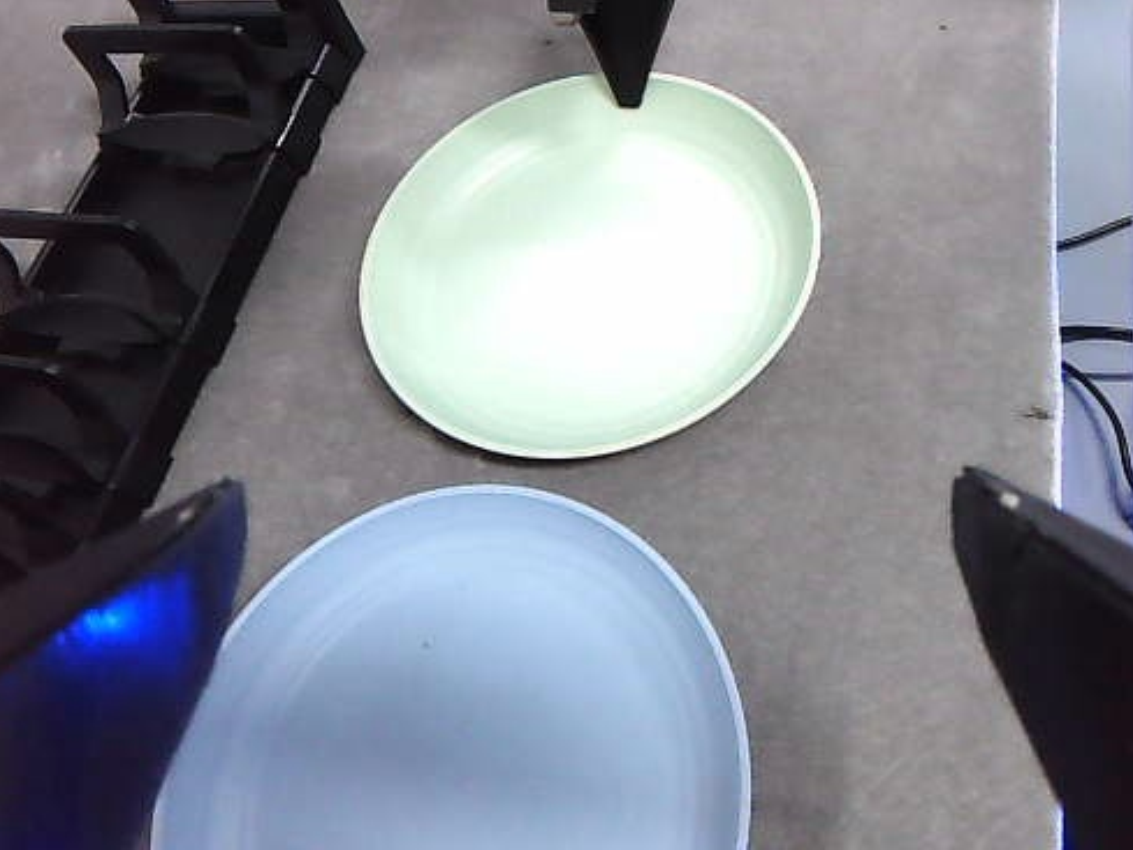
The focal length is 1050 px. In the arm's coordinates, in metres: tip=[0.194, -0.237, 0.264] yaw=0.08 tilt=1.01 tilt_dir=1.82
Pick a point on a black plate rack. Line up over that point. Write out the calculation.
Black plate rack: at (100, 272)
Spot straight below the gripper: (813, 845)
Gap right in the image: about -0.302 m
Gap up in the image: about 0.254 m
Image right, in the arm's axes = (cos(yaw), sin(yaw)) = (cos(0.08), sin(0.08)) = (0.997, 0.080)
Image up, in the arm's axes = (-sin(yaw), cos(yaw)) = (-0.080, 0.997)
Move = gap right * image right + gap up * image up = -0.302 * (0.997, 0.080) + 0.254 * (-0.080, 0.997) = (-0.321, 0.229) m
New position = tip + move = (0.194, -0.237) + (-0.321, 0.229) = (-0.127, -0.008) m
Length of the move = sqrt((-0.321)^2 + 0.229^2) = 0.394 m
Lined up to begin with (within 0.02 m)? 0.394 >= 0.02, so no
